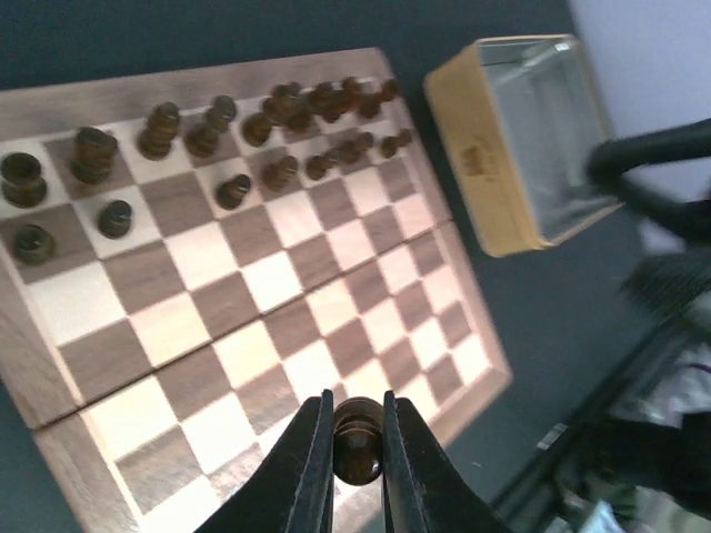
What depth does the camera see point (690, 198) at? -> 23.3 inches
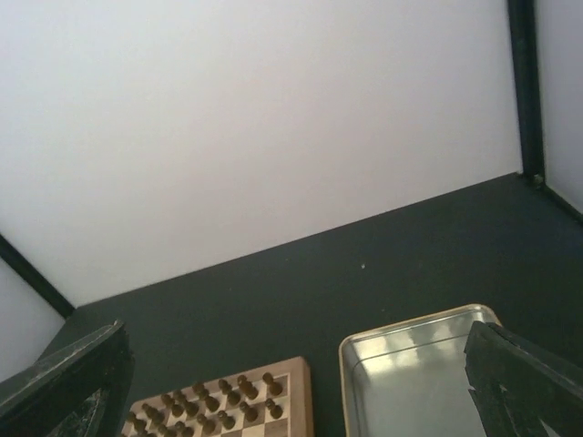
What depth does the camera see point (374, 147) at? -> 27.6 inches
